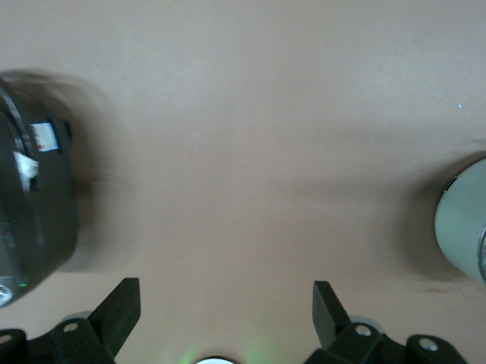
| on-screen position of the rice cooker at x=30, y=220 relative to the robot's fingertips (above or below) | above |
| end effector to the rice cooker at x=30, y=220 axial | 0.278 meters |
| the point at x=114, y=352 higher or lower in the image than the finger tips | lower |
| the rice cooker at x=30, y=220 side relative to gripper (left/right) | left |
